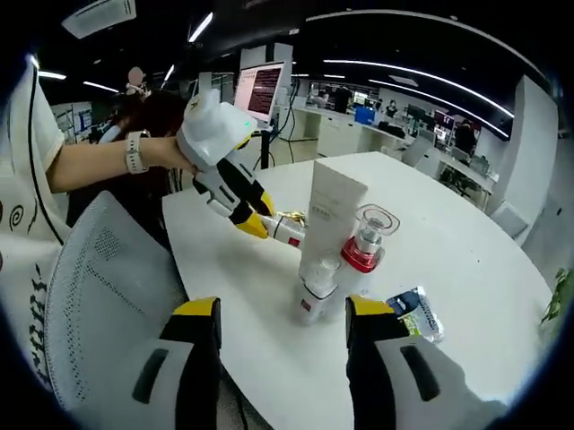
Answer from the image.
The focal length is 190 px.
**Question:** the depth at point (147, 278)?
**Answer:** 22.4 centimetres

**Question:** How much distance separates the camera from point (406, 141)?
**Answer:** 185.5 centimetres

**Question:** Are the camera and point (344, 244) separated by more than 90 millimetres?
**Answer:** yes

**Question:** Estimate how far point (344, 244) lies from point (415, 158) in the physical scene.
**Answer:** 200.3 centimetres

